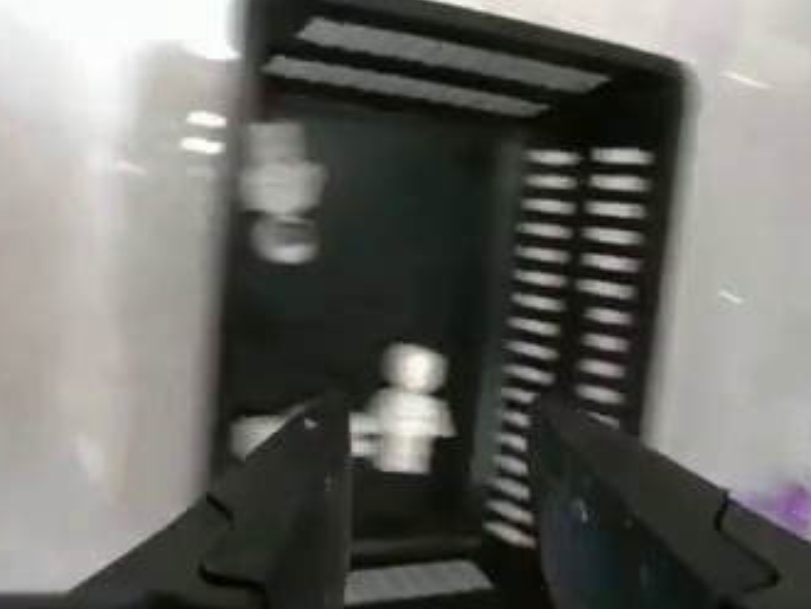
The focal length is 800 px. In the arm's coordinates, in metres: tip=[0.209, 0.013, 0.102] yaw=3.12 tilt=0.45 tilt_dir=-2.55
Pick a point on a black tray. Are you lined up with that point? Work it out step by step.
Black tray: at (561, 286)
Where the gripper would land: (260, 330)
Error right in the picture ≈ 0.081 m
Error up in the picture ≈ 0.010 m
Picture right, in the arm's axes = (cos(yaw), sin(yaw)) = (cos(3.12), sin(3.12)) = (-1.000, 0.022)
Picture up, in the arm's axes = (-sin(yaw), cos(yaw)) = (-0.022, -1.000)
Move = error right × picture right + error up × picture up = 0.081 × (-1.000, 0.022) + 0.010 × (-0.022, -1.000) = (-0.081, -0.008) m
Goal = tip + move = (0.209, 0.013) + (-0.081, -0.008) = (0.128, 0.005) m
Distance to move = √((-0.081)² + (-0.008)²) = 0.081 m
Lined up (within 0.02 m)? 0.081 ≥ 0.02, so no
